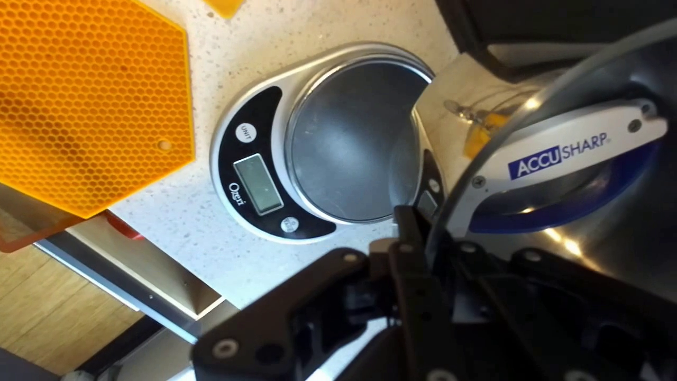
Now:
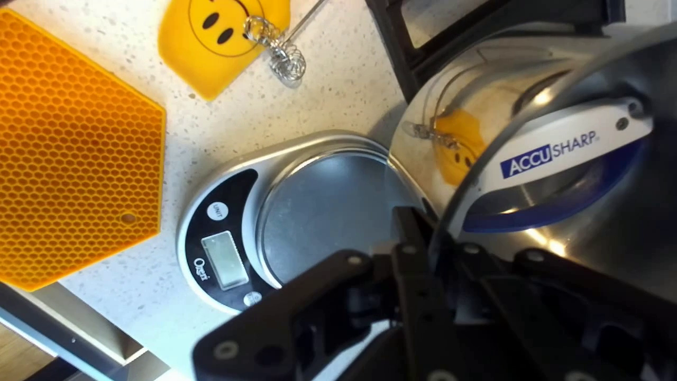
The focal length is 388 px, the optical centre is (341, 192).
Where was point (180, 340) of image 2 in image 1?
[228, 268]
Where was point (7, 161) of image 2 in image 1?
[48, 91]
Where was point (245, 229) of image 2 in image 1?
[275, 151]
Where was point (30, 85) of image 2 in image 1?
[58, 12]
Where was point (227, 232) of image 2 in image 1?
[258, 154]
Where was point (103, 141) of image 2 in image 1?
[131, 66]
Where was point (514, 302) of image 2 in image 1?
on the gripper
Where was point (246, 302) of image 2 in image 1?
[284, 229]
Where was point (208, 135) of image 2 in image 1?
[230, 56]
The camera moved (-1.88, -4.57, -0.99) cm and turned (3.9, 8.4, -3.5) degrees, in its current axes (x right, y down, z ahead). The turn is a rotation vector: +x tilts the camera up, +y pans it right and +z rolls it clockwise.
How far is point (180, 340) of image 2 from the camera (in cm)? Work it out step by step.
In image 1: (228, 268)
Lens distortion: small
With the camera's turn undone = (228, 268) rotated by (-3.9, -8.4, 3.5) degrees = (155, 292)
Shift in y = 292 - 340 = -48 px
Pixels from centre = 292 - 192 = 100 px
Depth = (focal length * move down - pixels from centre * move ahead) / shift = (388 * (-4.57) - 100 * (-0.99)) / (-48) = (-1773.16 - (-99)) / (-48) = -1674.16 / (-48) = 34.9 cm
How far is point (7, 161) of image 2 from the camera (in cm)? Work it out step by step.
In image 1: (48, 91)
Lens distortion: small
With the camera's turn undone = (48, 91) rotated by (-3.9, -8.4, 3.5) degrees = (-39, 86)
Shift in y = 86 - 161 = -75 px
Pixels from centre = 86 - 192 = -106 px
Depth = (focal length * move down - pixels from centre * move ahead) / shift = (388 * (-4.57) - (-106) * (-0.99)) / (-75) = (-1773.16 - 104.94) / (-75) = -1878.1 / (-75) = 25.0 cm
